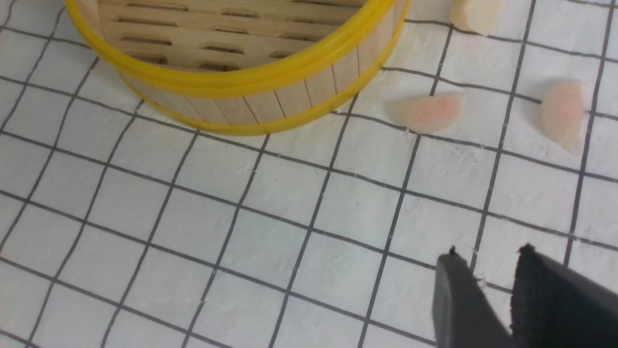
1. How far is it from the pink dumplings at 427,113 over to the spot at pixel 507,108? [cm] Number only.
5.5
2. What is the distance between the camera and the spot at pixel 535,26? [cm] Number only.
29.7
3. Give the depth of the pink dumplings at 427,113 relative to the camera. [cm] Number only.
27.0
